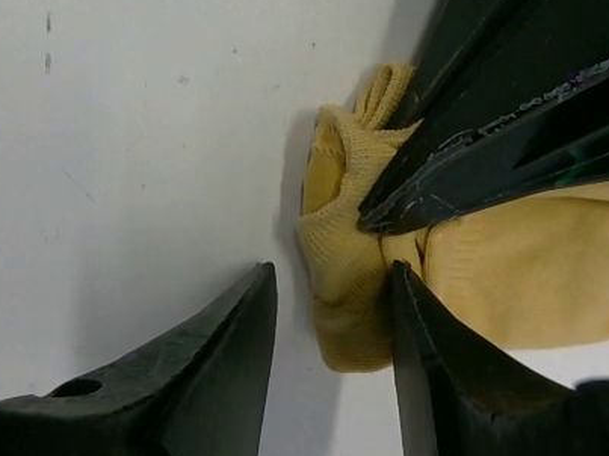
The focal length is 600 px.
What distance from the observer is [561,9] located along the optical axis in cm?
9.8

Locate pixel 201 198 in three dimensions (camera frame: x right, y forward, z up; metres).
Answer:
(-0.024, 0.144, 0.007)

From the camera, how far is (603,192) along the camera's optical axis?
6.04 inches

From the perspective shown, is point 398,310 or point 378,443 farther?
point 378,443

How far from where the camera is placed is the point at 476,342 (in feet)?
0.31

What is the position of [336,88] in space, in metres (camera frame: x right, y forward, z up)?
(0.008, 0.144, 0.034)

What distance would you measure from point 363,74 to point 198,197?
0.05m

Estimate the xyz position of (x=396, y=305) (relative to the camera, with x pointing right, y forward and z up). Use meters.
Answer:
(0.021, 0.132, -0.017)

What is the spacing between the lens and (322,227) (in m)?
0.14

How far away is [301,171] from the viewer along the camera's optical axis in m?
0.15

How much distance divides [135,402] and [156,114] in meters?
0.08

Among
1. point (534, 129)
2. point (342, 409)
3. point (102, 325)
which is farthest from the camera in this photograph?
point (342, 409)

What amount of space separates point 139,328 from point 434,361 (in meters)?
0.09

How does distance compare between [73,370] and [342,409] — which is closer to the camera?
[73,370]

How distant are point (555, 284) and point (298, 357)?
7.6 centimetres

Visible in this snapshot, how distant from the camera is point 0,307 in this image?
0.458 ft

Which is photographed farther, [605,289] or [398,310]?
[605,289]

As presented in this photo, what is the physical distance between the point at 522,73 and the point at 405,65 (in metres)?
0.04

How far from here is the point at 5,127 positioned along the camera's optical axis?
12.8cm

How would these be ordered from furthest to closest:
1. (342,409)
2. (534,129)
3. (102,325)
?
(342,409) > (102,325) > (534,129)

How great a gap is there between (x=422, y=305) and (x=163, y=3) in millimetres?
83

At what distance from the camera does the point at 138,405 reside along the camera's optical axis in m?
0.07

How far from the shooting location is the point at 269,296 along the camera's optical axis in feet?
0.46
